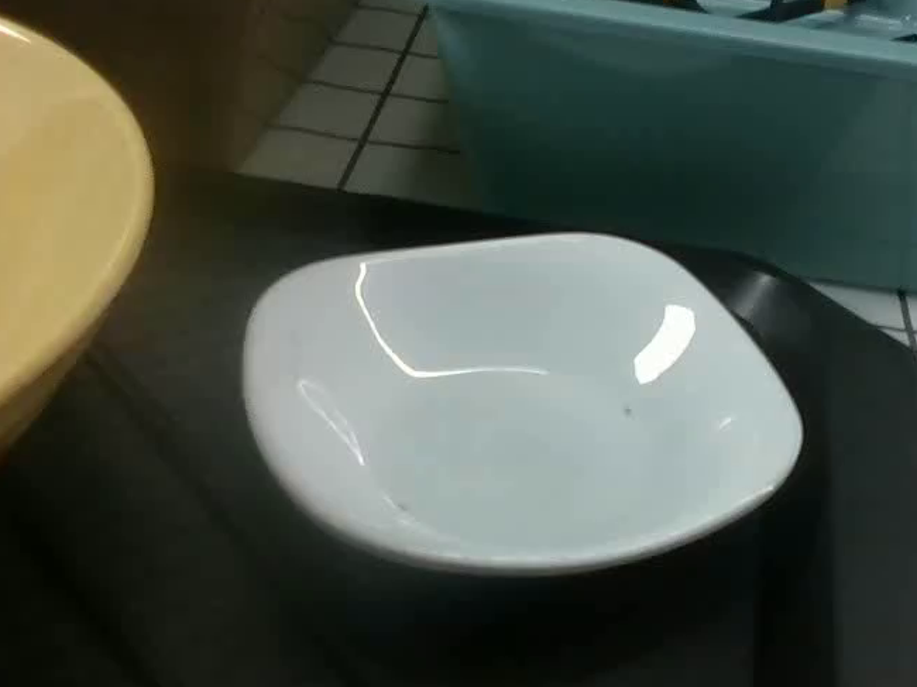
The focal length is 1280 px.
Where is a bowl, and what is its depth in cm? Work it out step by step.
Position in the image: (526, 418)
Endpoints: (256, 438), (777, 377)
Span in the image = sqrt((777 - 256)**2 + (438 - 377)**2) = 525 px
Physical span ~ 12.5 cm
Depth = focal length * physical span / span in the image = 1280 * 12.5 / 525 = 30.5 cm
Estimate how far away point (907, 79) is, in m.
0.329
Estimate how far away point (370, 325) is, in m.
0.333
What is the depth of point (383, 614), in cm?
28.4
